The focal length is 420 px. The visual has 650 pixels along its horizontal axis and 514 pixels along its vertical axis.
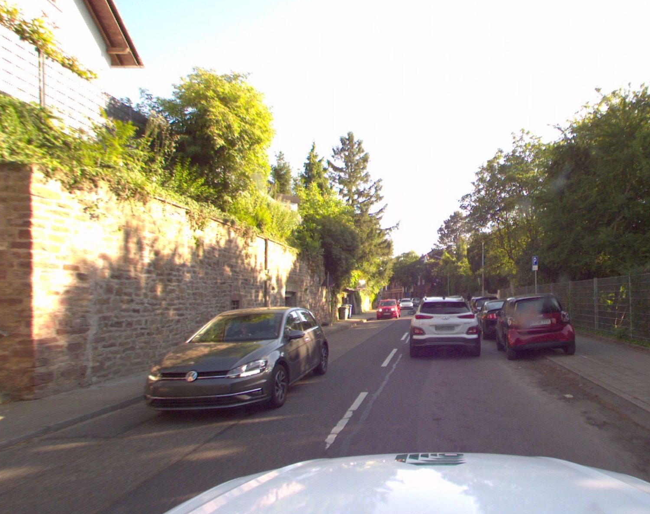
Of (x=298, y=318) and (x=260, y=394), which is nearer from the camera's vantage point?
(x=260, y=394)

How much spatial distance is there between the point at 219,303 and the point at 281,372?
7.16 m

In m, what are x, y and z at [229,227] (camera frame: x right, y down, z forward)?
(-2.67, -0.82, 13.76)

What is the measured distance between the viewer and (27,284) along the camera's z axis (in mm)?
7957

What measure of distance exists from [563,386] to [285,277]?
13.8 meters

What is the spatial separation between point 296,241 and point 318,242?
13.2 ft

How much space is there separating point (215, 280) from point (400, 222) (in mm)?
41259

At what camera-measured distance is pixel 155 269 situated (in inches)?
412

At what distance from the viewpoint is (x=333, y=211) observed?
27.2 metres

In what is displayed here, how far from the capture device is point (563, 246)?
53.4ft

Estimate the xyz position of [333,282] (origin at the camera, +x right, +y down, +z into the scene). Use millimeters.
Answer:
(638, 1483, 24277)

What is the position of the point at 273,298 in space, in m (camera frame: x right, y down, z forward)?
(-1.83, 1.63, 17.15)

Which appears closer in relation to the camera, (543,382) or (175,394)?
(175,394)

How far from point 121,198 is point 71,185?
0.94 meters

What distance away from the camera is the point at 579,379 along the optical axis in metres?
6.37

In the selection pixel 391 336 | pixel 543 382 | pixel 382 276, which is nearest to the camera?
pixel 543 382

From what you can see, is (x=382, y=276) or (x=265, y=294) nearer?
(x=265, y=294)

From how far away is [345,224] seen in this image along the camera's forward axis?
87.2ft

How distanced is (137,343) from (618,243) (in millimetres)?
13931

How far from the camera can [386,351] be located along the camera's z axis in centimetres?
1162

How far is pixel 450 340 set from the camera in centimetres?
943

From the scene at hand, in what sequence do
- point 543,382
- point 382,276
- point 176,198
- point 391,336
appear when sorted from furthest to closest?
point 382,276
point 391,336
point 176,198
point 543,382

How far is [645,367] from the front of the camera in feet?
21.6
